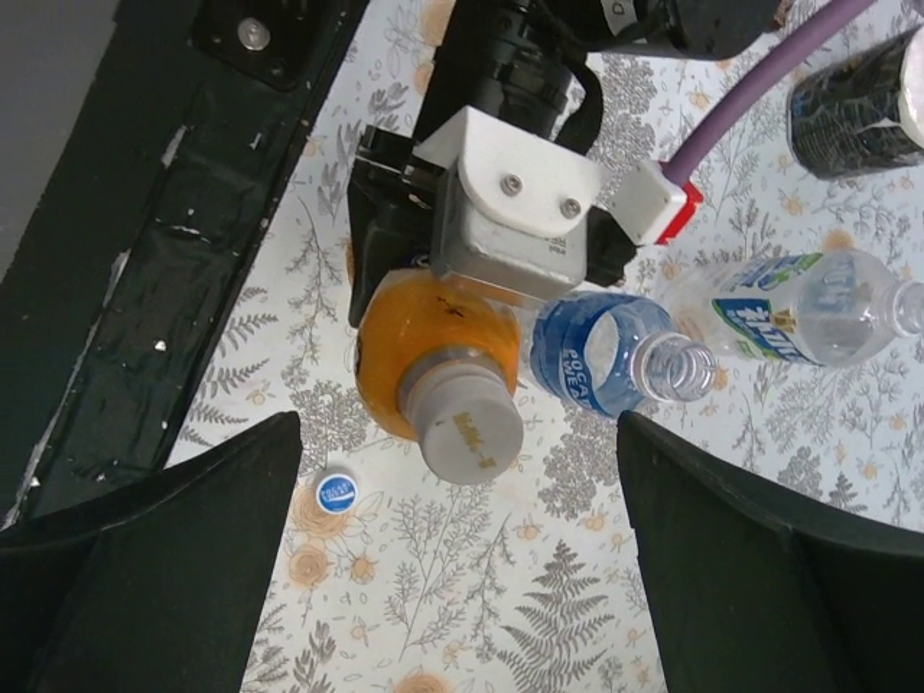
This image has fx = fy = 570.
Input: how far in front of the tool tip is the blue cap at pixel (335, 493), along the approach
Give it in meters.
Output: 0.096 m
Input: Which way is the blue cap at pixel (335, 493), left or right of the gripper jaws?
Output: Left
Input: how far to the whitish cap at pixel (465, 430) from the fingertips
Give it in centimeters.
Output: 0.7 cm
